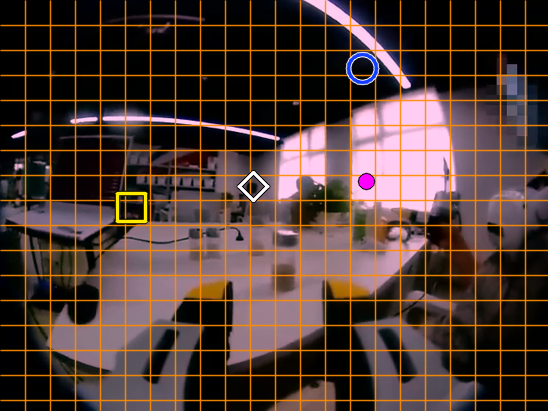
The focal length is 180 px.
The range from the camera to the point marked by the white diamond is 329cm.
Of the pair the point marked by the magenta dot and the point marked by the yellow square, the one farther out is the point marked by the yellow square.
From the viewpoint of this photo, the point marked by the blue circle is 186cm away.
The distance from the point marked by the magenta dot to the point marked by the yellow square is 565cm.
